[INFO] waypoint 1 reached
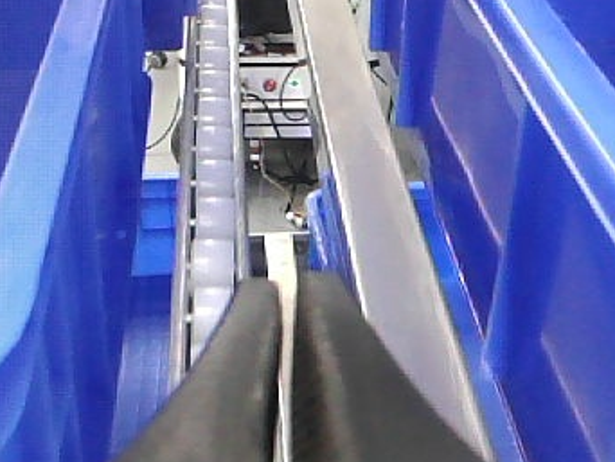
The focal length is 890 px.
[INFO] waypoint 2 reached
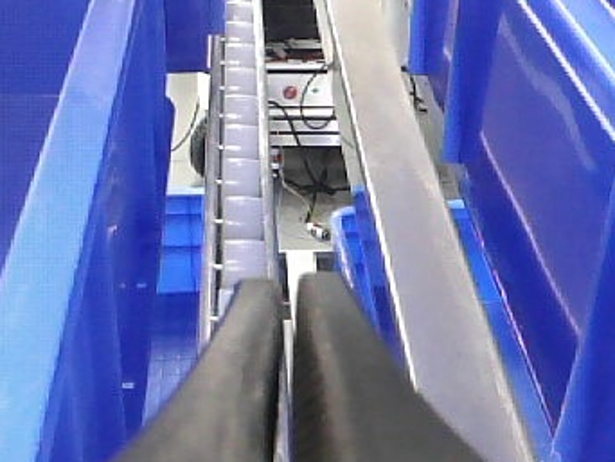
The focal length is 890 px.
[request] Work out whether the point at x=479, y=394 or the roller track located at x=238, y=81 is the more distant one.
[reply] the roller track located at x=238, y=81
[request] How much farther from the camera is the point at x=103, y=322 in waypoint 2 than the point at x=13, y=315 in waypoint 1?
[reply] 2.0 inches
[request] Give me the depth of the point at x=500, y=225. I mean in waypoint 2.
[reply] 16.8 inches
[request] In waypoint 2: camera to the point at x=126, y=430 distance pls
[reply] 12.4 inches
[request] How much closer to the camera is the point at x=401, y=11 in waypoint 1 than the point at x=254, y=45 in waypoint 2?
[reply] 4.1 inches
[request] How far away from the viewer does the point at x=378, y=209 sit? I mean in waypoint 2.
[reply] 15.7 inches
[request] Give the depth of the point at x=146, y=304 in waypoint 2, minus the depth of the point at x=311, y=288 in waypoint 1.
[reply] 10.4 inches
